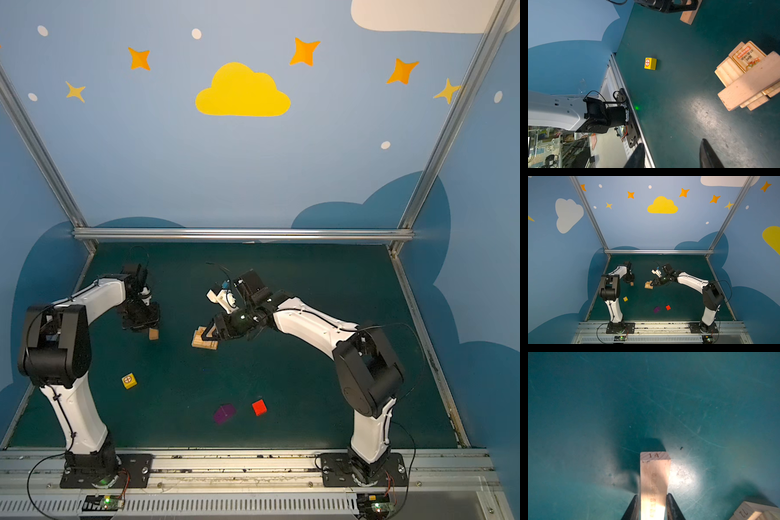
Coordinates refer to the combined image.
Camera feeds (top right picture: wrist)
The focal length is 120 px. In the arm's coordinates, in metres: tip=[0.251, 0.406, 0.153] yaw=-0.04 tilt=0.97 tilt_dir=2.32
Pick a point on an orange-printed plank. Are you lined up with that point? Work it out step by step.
Orange-printed plank: at (745, 55)
Where the gripper would land if lowered vertically: (729, 123)
Error right in the picture: about 0.038 m
Error up in the picture: about 0.088 m
Picture right, in the arm's axes = (cos(yaw), sin(yaw)) = (cos(-0.04), sin(-0.04)) = (0.999, -0.040)
Picture up, in the arm's axes = (-sin(yaw), cos(yaw)) = (0.040, 0.999)
Move = error right * picture right + error up * picture up = 0.038 * (0.999, -0.040) + 0.088 * (0.040, 0.999) = (0.041, 0.086) m
New position = tip + move = (0.251, 0.406) + (0.041, 0.086) = (0.292, 0.492) m
Distance to move = sqrt(0.041^2 + 0.086^2) = 0.095 m
Lined up (within 0.02 m)? 0.095 >= 0.02, so no
